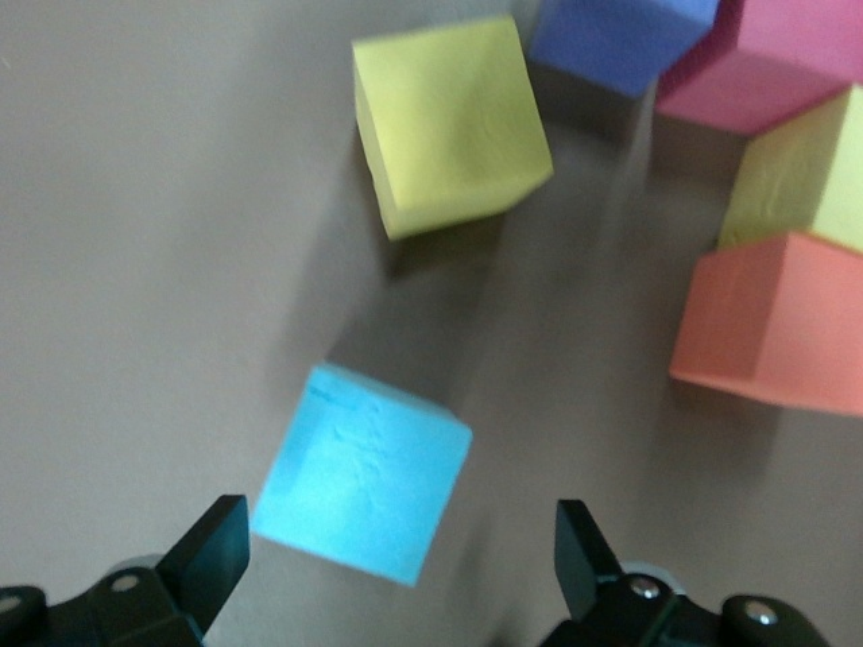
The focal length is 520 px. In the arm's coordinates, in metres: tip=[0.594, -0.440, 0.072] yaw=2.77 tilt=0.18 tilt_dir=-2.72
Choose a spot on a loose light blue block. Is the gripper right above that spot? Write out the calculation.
Loose light blue block: at (363, 475)
Where the gripper would land: (399, 508)
Error right in the image: about -0.012 m
Error up in the image: about 0.012 m
Image right, in the arm's axes = (cos(yaw), sin(yaw)) = (cos(2.77), sin(2.77)) = (-0.932, 0.363)
Image up, in the arm's axes = (-sin(yaw), cos(yaw)) = (-0.363, -0.932)
Move = error right * image right + error up * image up = -0.012 * (-0.932, 0.363) + 0.012 * (-0.363, -0.932) = (0.007, -0.016) m
New position = tip + move = (0.594, -0.440) + (0.007, -0.016) = (0.601, -0.456) m
Length of the move = sqrt(0.007^2 + (-0.016)^2) = 0.017 m
Lined up (within 0.02 m)? 0.017 < 0.02, so yes
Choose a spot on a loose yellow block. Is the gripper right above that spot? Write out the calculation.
Loose yellow block: at (449, 123)
Where the gripper would land: (399, 508)
Error right in the image: about 0.020 m
Error up in the image: about 0.136 m
Image right, in the arm's axes = (cos(yaw), sin(yaw)) = (cos(2.77), sin(2.77)) = (-0.932, 0.363)
Image up, in the arm's axes = (-sin(yaw), cos(yaw)) = (-0.363, -0.932)
Move = error right * image right + error up * image up = 0.020 * (-0.932, 0.363) + 0.136 * (-0.363, -0.932) = (-0.068, -0.119) m
New position = tip + move = (0.594, -0.440) + (-0.068, -0.119) = (0.526, -0.559) m
Length of the move = sqrt((-0.068)^2 + (-0.119)^2) = 0.137 m
Lined up (within 0.02 m)? 0.137 >= 0.02, so no
